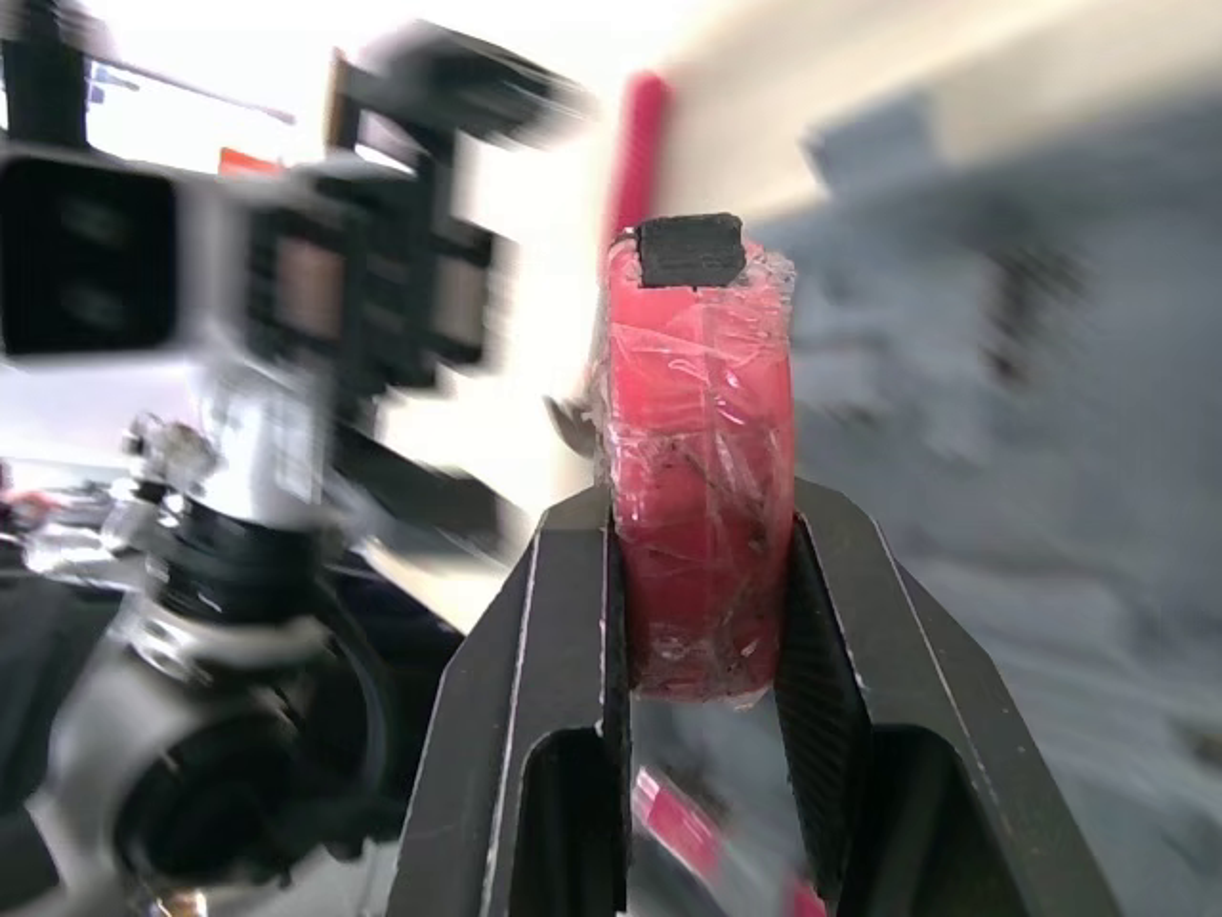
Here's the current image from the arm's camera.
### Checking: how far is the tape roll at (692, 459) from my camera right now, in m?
0.071 m

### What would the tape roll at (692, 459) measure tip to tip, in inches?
2.1 in

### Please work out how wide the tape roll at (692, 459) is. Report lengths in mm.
19 mm

